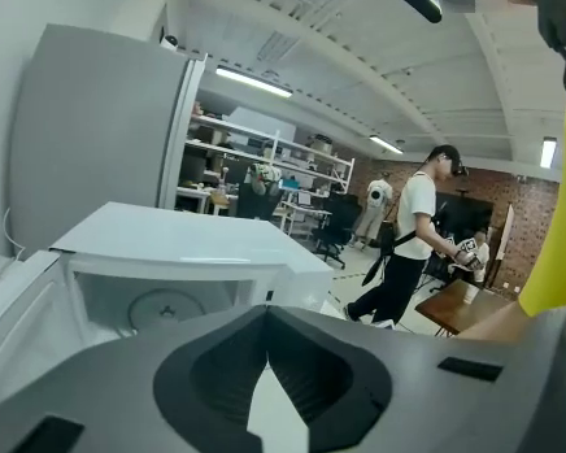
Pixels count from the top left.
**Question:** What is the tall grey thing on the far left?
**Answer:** A large grey cabinet or fridge

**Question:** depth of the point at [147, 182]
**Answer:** 52.0 centimeters

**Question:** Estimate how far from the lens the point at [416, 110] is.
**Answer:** 260.2 centimeters

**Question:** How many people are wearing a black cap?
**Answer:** One

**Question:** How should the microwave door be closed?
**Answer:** Make sure nothing is in the way, then push the door gently until it latches.

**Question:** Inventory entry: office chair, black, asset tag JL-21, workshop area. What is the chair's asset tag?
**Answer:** The chair's asset tag is JL-21.

